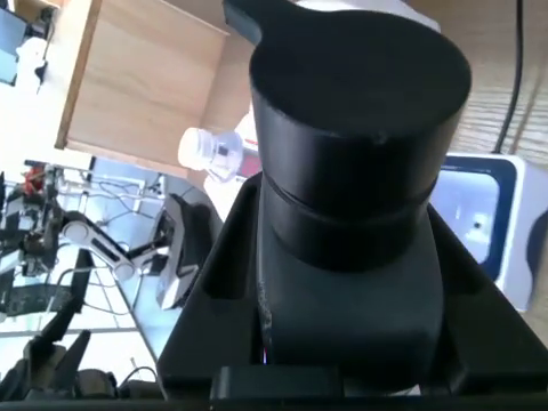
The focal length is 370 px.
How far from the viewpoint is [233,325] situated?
76 mm

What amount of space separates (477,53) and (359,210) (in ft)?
1.24

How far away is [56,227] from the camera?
1.66 metres

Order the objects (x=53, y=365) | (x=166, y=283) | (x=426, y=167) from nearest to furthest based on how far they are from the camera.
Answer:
(x=426, y=167) < (x=53, y=365) < (x=166, y=283)

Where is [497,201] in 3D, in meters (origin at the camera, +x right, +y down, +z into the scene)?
(0.160, -0.003, 0.257)

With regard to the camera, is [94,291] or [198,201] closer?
[198,201]

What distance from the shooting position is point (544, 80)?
0.986ft

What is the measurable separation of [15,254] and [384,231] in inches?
70.91

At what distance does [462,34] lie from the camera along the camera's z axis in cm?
37.1

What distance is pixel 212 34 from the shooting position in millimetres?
778

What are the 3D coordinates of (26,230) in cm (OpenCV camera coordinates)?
(-107.5, 10.7, 166.6)

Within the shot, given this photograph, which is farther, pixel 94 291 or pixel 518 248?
pixel 94 291

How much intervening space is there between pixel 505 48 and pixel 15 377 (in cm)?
64.8

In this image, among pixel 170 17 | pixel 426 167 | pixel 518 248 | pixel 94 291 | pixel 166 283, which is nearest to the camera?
pixel 426 167

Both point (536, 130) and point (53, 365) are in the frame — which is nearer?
point (536, 130)

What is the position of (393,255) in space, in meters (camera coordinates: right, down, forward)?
(0.025, 0.010, 0.075)

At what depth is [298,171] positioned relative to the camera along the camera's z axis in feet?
0.20

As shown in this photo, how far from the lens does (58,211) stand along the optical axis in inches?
69.88

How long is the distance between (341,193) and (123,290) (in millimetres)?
3148

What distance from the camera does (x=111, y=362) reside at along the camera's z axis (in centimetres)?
229.9

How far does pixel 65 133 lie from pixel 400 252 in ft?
2.52

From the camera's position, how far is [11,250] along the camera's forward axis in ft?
5.03
